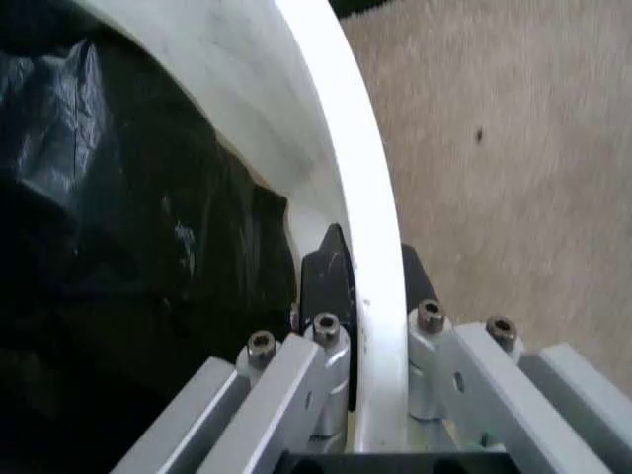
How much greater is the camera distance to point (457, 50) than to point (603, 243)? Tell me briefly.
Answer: 2.6 inches, approximately.
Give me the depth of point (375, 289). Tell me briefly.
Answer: Around 3.8 inches.
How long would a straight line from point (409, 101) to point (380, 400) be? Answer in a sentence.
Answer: I get 17.2 inches.
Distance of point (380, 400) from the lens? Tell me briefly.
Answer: About 3.7 inches from the camera.
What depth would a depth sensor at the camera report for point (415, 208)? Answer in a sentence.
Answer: The depth is 17.9 inches.
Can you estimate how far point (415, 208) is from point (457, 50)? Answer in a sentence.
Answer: It's about 7.2 inches.
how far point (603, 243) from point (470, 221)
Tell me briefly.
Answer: About 6.0 inches apart.
